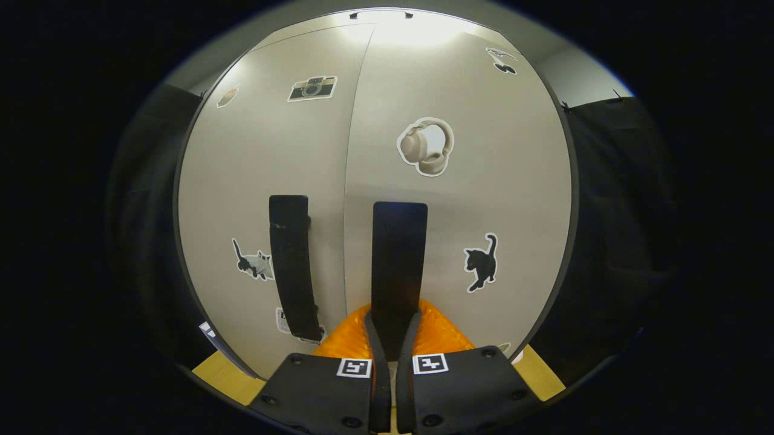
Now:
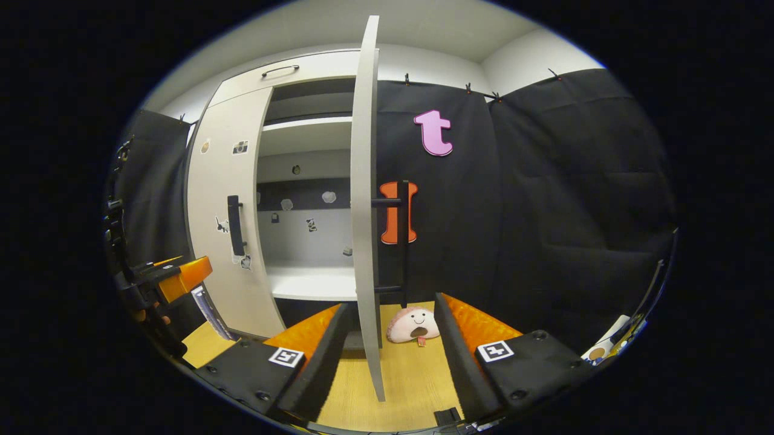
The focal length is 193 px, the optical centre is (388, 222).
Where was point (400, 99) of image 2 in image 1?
hidden
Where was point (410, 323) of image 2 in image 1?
hidden
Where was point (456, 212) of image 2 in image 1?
hidden
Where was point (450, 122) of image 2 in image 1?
hidden
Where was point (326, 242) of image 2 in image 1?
hidden
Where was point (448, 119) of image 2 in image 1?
hidden
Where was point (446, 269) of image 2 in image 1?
hidden
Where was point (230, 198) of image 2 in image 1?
[273, 189]
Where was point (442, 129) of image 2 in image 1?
hidden
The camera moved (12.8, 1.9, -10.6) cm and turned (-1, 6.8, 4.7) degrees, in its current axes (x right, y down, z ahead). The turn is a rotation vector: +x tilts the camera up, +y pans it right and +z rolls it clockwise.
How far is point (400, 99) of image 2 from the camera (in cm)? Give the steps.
Match in image 1: hidden, so can't triangulate
Estimated depth ≈ 45.0 cm
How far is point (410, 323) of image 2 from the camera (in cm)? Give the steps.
Match in image 1: hidden, so can't triangulate
Estimated depth ≈ 34.6 cm
